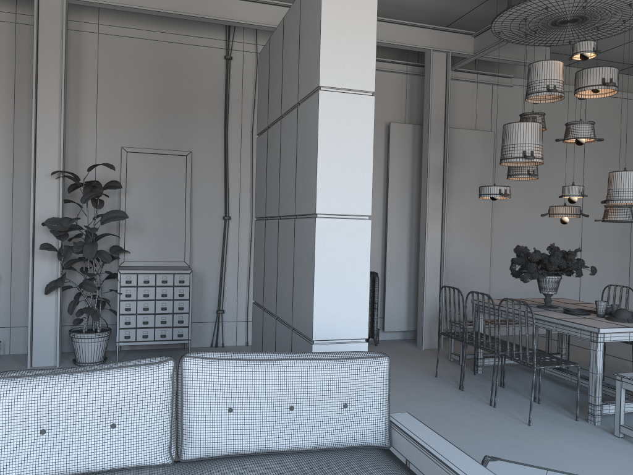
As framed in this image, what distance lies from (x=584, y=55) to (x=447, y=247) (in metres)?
3.37

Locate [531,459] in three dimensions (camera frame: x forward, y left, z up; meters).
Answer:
(3.71, -1.45, -1.50)

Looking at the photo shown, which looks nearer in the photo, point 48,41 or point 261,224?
point 261,224

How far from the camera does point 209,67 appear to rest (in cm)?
686

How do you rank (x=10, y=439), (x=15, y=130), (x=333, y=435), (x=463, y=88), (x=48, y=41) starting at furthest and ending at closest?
(x=463, y=88) > (x=15, y=130) > (x=48, y=41) > (x=333, y=435) > (x=10, y=439)

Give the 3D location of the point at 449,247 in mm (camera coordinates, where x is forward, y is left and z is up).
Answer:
(7750, -1883, -135)

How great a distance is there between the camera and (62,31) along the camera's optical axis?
18.9 feet

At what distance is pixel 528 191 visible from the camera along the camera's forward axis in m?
8.34

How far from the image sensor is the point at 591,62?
885 centimetres

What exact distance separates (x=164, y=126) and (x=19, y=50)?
1.76m

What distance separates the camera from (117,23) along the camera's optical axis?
653cm

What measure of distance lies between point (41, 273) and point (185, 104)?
8.52ft

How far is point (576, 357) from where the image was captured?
6898mm

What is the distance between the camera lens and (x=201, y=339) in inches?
272

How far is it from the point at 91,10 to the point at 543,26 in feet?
16.6

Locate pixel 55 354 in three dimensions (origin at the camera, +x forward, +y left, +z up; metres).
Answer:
(5.81, 2.77, -1.24)

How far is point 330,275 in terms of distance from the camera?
3570 mm

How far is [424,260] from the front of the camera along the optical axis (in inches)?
278

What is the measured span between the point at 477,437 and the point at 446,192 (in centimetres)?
372

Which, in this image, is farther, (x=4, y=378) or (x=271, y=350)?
(x=271, y=350)

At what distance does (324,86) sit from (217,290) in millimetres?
4015

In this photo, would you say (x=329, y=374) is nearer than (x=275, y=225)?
Yes

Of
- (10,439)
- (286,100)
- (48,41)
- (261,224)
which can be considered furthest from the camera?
(48,41)
